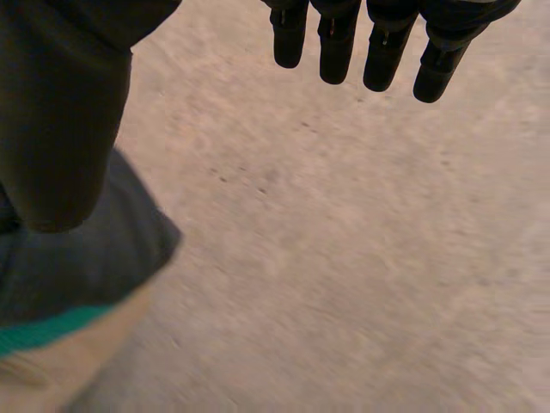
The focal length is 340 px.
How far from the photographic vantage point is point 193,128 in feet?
1.96

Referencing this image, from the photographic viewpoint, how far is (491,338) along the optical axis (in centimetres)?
71.4

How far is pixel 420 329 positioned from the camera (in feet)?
2.28

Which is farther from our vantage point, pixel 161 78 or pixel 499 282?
pixel 499 282

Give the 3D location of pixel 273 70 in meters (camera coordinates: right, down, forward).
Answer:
(0.003, -0.234, 0.597)

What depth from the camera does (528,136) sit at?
0.66 m

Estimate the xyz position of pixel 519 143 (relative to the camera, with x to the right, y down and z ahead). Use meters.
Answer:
(0.487, -0.119, 0.659)

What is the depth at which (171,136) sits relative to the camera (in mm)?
597

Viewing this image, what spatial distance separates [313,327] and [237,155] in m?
0.37

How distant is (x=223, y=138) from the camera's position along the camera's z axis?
0.61 meters

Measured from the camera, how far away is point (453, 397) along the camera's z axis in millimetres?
726

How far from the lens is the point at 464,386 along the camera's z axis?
0.72 m

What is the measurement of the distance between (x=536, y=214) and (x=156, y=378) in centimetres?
83.1

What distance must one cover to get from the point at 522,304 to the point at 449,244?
22.2 cm

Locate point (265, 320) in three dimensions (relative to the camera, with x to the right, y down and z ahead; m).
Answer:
(-0.014, 0.228, 0.661)

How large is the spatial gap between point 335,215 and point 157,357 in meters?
0.44

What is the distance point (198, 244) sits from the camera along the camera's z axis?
62.9cm

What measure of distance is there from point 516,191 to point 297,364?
56.0 centimetres

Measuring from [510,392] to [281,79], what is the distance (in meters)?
0.82
